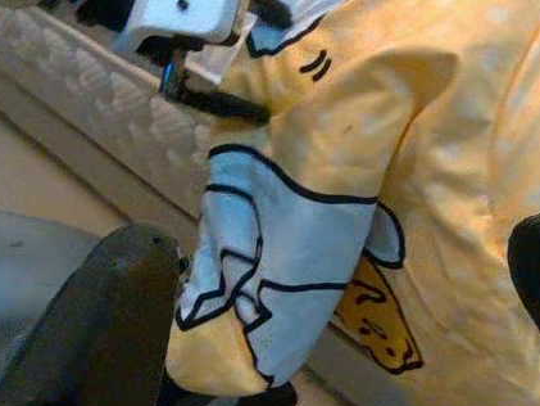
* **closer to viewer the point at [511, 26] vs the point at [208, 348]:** the point at [511, 26]
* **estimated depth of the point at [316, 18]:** 33.7 cm
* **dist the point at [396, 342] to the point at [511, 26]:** 22.2 cm
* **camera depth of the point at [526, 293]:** 9.5 cm
